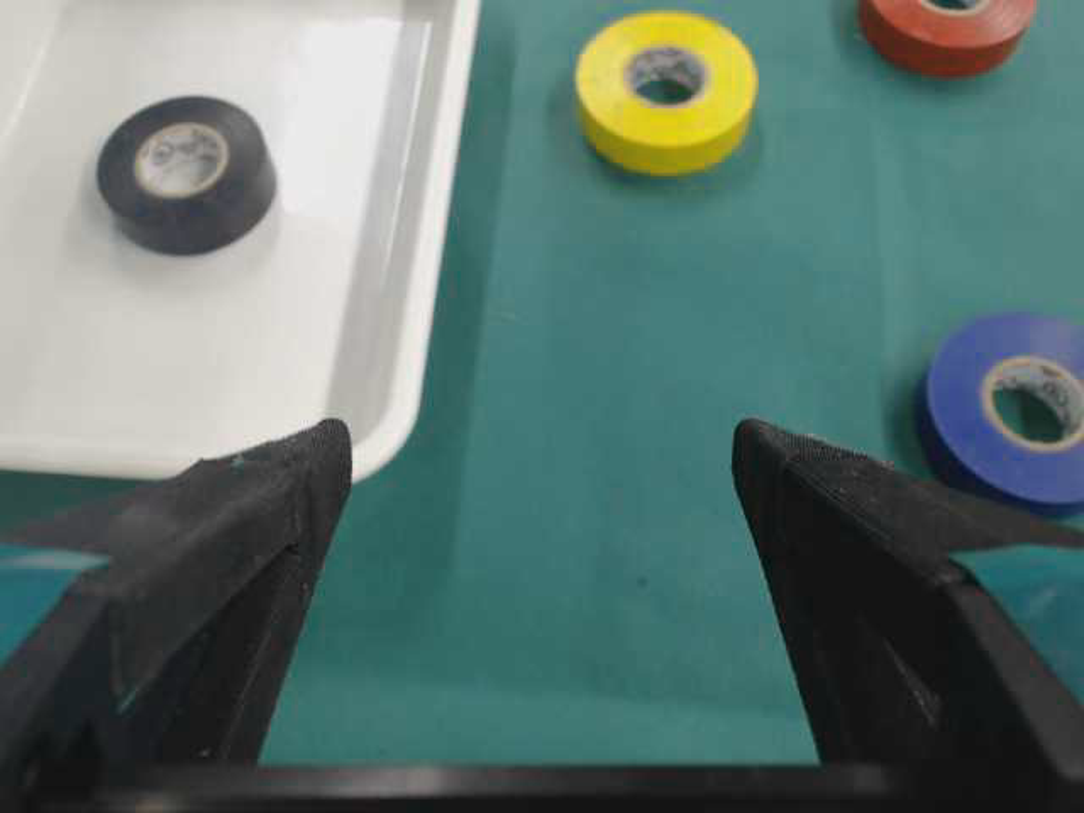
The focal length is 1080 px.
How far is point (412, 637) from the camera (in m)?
0.36
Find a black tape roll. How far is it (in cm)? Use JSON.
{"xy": [187, 173], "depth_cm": 44.6}
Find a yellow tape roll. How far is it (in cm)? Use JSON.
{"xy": [664, 80], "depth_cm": 46.8}
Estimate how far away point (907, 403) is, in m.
0.40
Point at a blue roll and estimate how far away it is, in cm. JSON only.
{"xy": [1010, 351], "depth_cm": 38.5}
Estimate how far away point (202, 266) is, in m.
0.43
